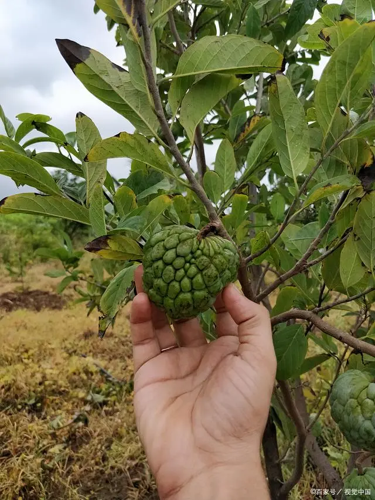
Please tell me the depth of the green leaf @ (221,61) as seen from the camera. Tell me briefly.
Estimated at 0.454 m.
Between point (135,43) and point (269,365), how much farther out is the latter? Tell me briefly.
Around 0.106 m deeper.
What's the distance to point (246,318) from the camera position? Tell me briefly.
Its depth is about 0.544 m.
